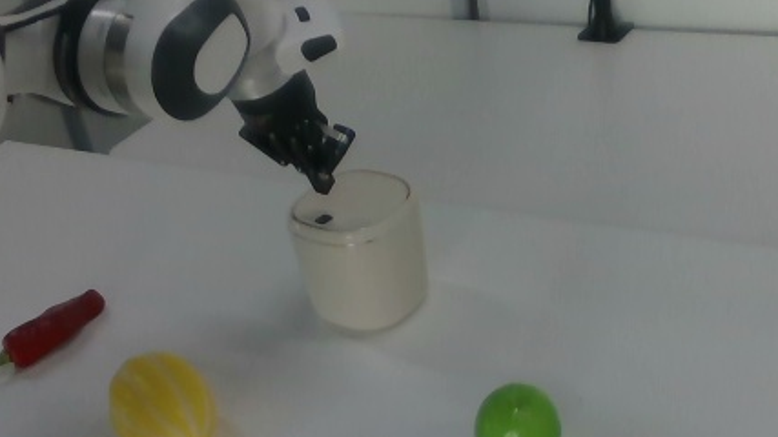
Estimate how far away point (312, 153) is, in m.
1.099
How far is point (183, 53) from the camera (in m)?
0.852
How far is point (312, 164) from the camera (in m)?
1.109
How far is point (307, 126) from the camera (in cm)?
105.3
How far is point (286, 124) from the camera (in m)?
1.033
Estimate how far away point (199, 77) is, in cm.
86.8
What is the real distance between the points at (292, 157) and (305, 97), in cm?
9.1
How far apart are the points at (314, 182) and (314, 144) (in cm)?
7.4
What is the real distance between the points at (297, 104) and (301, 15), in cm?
8.3
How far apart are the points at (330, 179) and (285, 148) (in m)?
0.069
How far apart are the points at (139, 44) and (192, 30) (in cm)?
4.2
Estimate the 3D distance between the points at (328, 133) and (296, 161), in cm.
6.9
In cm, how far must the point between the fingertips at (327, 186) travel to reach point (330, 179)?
2.2
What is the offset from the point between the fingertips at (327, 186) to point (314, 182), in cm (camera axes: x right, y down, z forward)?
-1.1, -0.3, -1.9
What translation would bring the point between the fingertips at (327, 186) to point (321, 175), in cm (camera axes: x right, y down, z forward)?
-0.2, -0.9, -3.1
